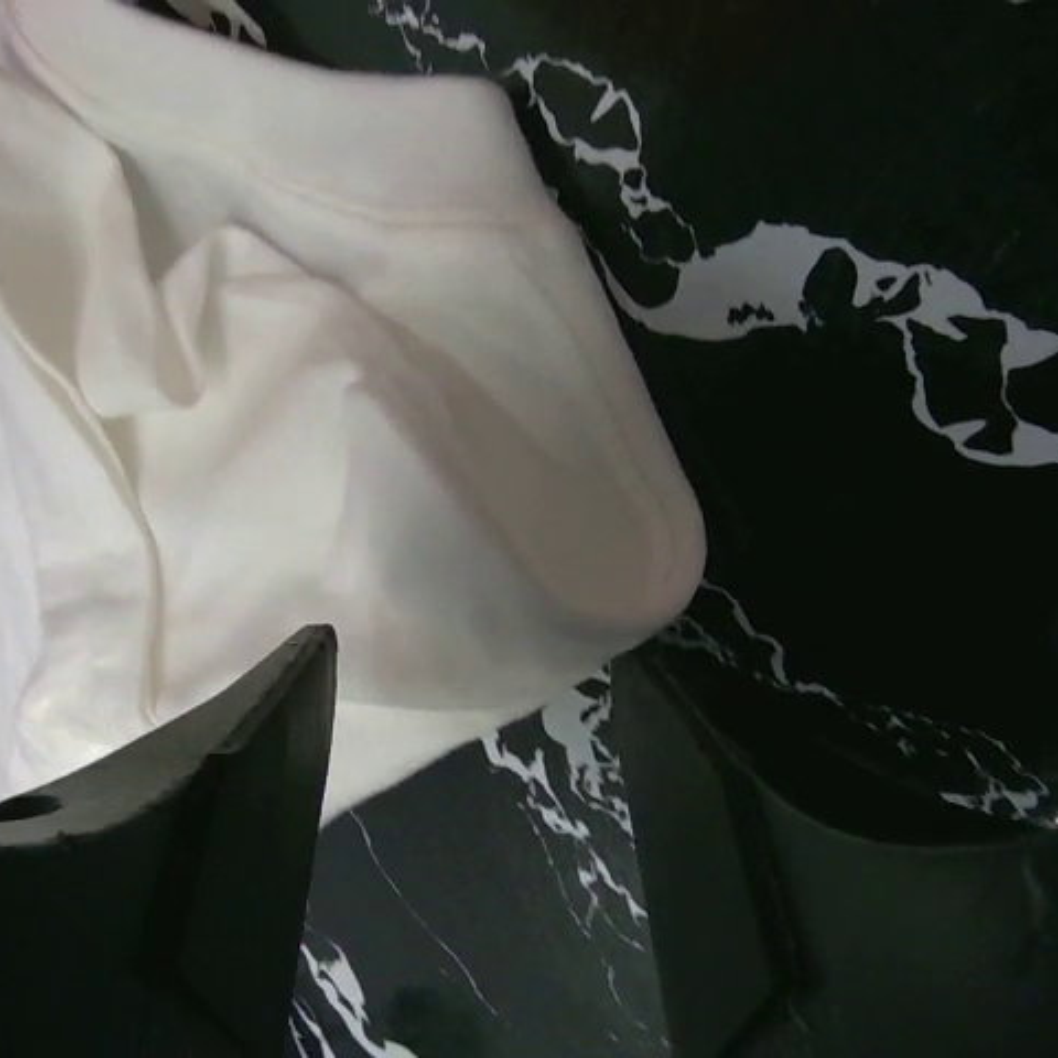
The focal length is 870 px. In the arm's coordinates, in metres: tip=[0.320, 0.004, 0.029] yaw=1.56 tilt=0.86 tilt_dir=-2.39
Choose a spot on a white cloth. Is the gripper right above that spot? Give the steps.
White cloth: at (285, 369)
Going straight down, the gripper lands at: (488, 642)
Gap right in the image ≈ -0.052 m
Gap up in the image ≈ 0.045 m
Image right, in the arm's axes = (cos(yaw), sin(yaw)) = (cos(1.56), sin(1.56)) = (0.011, 1.000)
Image up, in the arm's axes = (-sin(yaw), cos(yaw)) = (-1.000, 0.011)
Move = gap right × image right + gap up × image up = -0.052 × (0.011, 1.000) + 0.045 × (-1.000, 0.011) = (-0.046, -0.052) m
Goal = tip + move = (0.320, 0.004) + (-0.046, -0.052) = (0.274, -0.048) m
Length of the move = √((-0.046)² + (-0.052)²) = 0.069 m
Lined up (within 0.02 m)? 0.069 ≥ 0.02, so no
